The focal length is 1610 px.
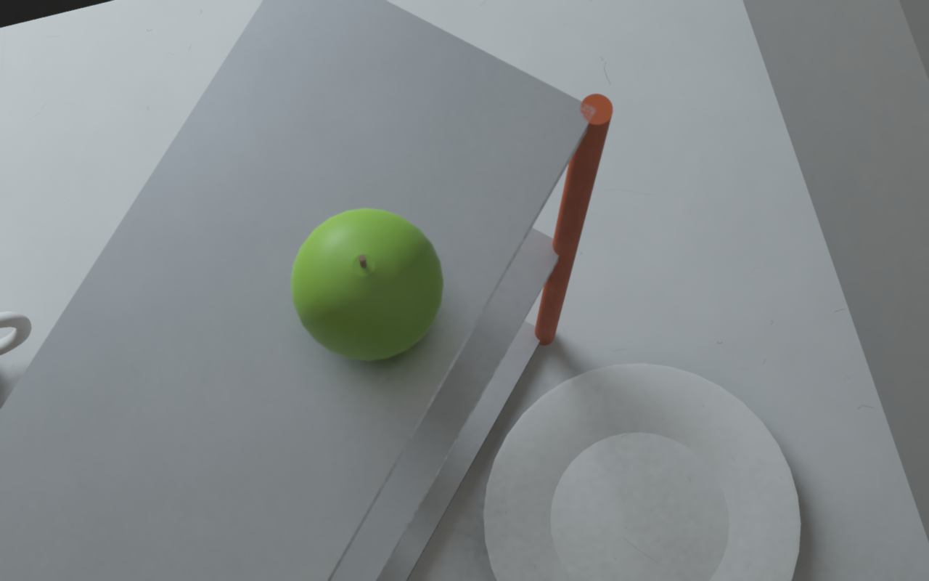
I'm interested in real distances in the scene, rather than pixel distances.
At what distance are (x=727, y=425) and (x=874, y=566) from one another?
132 mm

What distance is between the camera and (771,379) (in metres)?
1.090

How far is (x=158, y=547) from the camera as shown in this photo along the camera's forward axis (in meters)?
0.644

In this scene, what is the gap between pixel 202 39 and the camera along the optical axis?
1.152 meters

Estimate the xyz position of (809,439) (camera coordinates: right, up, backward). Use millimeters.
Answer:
(231, -100, -1080)

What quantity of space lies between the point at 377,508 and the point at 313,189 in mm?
231

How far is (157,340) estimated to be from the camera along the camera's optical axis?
0.666m

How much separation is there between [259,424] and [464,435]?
0.421 meters

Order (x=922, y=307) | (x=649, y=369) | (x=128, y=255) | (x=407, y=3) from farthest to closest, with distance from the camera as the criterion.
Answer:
(x=407, y=3) → (x=649, y=369) → (x=922, y=307) → (x=128, y=255)

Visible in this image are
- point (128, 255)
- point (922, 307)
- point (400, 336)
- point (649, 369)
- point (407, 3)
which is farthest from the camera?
point (407, 3)

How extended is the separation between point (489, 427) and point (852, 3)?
1.168 ft

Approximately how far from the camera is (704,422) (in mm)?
1071

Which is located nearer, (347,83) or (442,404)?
(347,83)

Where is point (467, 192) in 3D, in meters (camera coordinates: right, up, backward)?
(0.001, 0.041, -0.684)

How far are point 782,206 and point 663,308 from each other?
0.113 metres

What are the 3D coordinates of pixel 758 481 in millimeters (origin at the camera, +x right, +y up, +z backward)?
(193, -125, -1060)

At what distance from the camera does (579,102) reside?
695 mm

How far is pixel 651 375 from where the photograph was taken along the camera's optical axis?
1.074 metres

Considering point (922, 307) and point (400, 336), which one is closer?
point (400, 336)

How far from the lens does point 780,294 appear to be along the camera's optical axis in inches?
43.53

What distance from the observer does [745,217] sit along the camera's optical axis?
1.120 meters

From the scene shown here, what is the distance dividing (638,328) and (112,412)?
1.684ft
